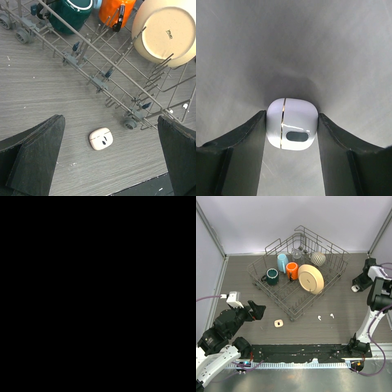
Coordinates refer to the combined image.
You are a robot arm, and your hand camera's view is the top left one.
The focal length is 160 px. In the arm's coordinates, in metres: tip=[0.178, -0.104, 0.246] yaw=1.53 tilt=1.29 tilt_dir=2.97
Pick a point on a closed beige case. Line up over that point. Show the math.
Closed beige case: pixel (101, 139)
Where the gripper would land: (65, 144)
Error right in the image: about 0.073 m
Error up in the image: about 0.012 m
Image right, in the arm's axes = (cos(yaw), sin(yaw)) = (cos(1.53), sin(1.53)) = (0.041, 0.999)
Image up, in the arm's axes = (-sin(yaw), cos(yaw)) = (-0.999, 0.041)
Move = error right * image right + error up * image up = 0.073 * (0.041, 0.999) + 0.012 * (-0.999, 0.041) = (-0.009, 0.073) m
Target = tip + move = (0.178, -0.104) + (-0.009, 0.073) = (0.169, -0.031) m
Distance to move = sqrt((-0.009)^2 + 0.073^2) = 0.074 m
Lined up already (within 0.02 m)? 0.074 >= 0.02, so no
